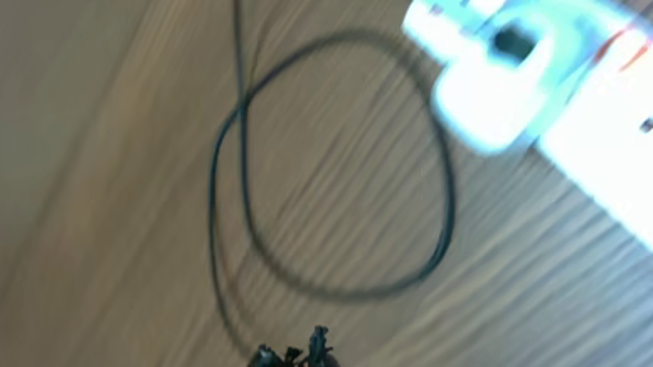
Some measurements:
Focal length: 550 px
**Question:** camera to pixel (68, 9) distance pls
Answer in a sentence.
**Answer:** Pixel (68, 9) appears at a camera distance of 47.7 cm.

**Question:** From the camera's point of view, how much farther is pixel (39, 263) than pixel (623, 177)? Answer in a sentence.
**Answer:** Along the optical axis, pixel (39, 263) is offset behind pixel (623, 177) by 41.2 cm.

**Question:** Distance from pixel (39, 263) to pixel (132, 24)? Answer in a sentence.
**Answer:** Pixel (132, 24) and pixel (39, 263) sit about 33.3 cm from each other.

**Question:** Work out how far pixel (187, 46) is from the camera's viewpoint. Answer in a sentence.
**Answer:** The camera is separated from pixel (187, 46) by 48.7 cm.

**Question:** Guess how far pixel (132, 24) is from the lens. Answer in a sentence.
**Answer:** In camera coordinates, pixel (132, 24) has a depth of 52.3 cm.

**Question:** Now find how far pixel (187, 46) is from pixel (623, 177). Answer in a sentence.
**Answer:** Pixel (187, 46) lies at a distance from pixel (623, 177) of about 37.2 cm.

